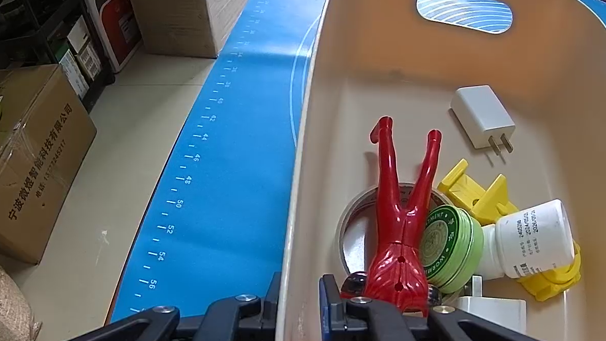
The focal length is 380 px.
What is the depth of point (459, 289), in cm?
20.0
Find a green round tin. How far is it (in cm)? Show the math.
Location: (452, 247)
Edges: (439, 291), (462, 209)
Size in the image = √((462 − 439)² + (291 − 209)²) = 85 px
Real size ≈ 4.6 cm
Distance from the camera = focal length × real size ÷ size in the image = 380 × 4.6 ÷ 85 = 20.6 cm
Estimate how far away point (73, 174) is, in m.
0.79
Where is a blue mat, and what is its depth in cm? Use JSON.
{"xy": [225, 142], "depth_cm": 28.3}
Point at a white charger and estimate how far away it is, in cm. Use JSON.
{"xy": [483, 115], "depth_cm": 26.7}
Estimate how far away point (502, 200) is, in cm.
23.0
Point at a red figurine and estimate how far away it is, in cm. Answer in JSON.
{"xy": [401, 224], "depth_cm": 19.5}
